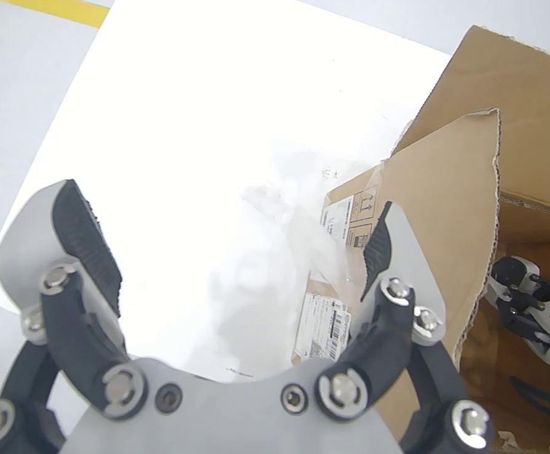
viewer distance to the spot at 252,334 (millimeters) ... 407
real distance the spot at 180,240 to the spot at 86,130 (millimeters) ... 210
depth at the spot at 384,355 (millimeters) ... 79
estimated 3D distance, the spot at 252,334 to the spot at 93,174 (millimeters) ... 307
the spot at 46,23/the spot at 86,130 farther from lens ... spot at 46,23
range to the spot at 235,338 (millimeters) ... 402
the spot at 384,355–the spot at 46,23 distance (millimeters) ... 1482
